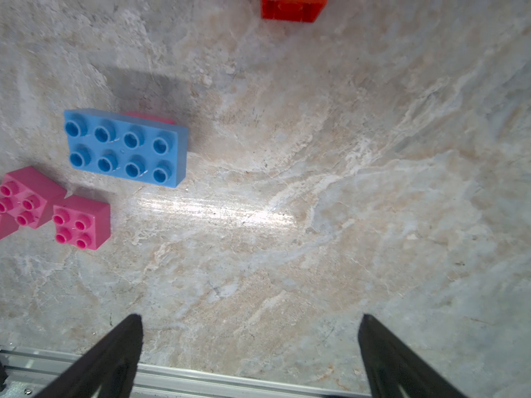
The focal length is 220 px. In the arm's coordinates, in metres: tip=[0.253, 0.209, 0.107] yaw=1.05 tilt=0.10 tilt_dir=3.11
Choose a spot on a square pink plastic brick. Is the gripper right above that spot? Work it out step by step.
Square pink plastic brick: pixel (81, 214)
Going straight down, the gripper lands at: (261, 219)
Error right in the picture ≈ -0.138 m
Error up in the picture ≈ 0.009 m
Picture right, in the arm's axes = (cos(yaw), sin(yaw)) = (cos(1.05), sin(1.05)) = (0.498, 0.867)
Picture up, in the arm's axes = (-sin(yaw), cos(yaw)) = (-0.867, 0.498)
Move = error right · picture right + error up · picture up = -0.138 · (0.498, 0.867) + 0.009 · (-0.867, 0.498) = (-0.077, -0.115) m
Target = tip + move = (0.253, 0.209) + (-0.077, -0.115) = (0.176, 0.094) m
Length of the move = √((-0.077)² + (-0.115)²) = 0.138 m
Lined up (within 0.02 m)? 0.138 ≥ 0.02, so no
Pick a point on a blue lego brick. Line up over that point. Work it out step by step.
Blue lego brick: pixel (118, 145)
Going straight down, the gripper lands at: (261, 219)
Error right in the picture ≈ -0.081 m
Error up in the picture ≈ 0.062 m
Picture right, in the arm's axes = (cos(yaw), sin(yaw)) = (cos(1.05), sin(1.05)) = (0.498, 0.867)
Picture up, in the arm's axes = (-sin(yaw), cos(yaw)) = (-0.867, 0.498)
Move = error right · picture right + error up · picture up = -0.081 · (0.498, 0.867) + 0.062 · (-0.867, 0.498) = (-0.094, -0.039) m
Target = tip + move = (0.253, 0.209) + (-0.094, -0.039) = (0.159, 0.170) m
Length of the move = √((-0.094)² + (-0.039)²) = 0.102 m
Lined up already (within 0.02 m)? 0.102 ≥ 0.02, so no
